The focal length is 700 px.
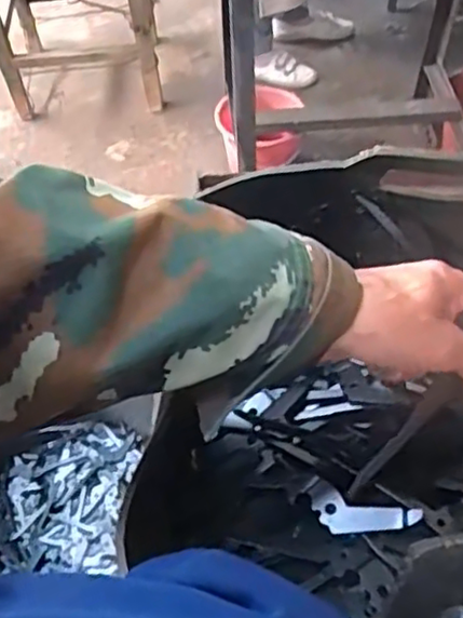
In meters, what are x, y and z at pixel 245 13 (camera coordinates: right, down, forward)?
(0.025, -0.519, 1.193)

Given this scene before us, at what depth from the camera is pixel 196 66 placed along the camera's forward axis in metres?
2.118

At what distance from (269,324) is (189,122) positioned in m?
1.717

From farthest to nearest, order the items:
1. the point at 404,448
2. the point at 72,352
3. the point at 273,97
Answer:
1. the point at 273,97
2. the point at 404,448
3. the point at 72,352

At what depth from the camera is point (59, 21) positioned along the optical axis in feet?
7.266

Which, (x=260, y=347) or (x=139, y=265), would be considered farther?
(x=260, y=347)

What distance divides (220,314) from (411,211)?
253 millimetres

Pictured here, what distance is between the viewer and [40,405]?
0.317m

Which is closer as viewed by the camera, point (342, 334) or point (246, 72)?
point (342, 334)

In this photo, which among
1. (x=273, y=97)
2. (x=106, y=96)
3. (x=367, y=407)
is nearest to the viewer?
(x=367, y=407)

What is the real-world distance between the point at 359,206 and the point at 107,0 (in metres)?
1.950

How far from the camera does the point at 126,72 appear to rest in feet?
6.419

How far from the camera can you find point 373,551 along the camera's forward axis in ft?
1.314

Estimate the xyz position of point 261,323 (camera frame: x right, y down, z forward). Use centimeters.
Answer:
(1.4, 0.7, 33.9)

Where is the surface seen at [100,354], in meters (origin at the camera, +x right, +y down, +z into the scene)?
(-0.057, 0.020, 0.309)

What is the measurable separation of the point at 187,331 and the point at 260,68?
70.49 inches

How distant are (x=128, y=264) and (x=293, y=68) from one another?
5.987ft

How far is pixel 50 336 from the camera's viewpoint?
301 mm

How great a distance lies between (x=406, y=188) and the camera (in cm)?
50.1

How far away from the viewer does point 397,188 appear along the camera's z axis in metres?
0.501

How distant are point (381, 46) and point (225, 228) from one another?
80.49 inches

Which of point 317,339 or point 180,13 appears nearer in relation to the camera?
point 317,339

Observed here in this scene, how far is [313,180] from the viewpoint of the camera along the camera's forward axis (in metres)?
0.505
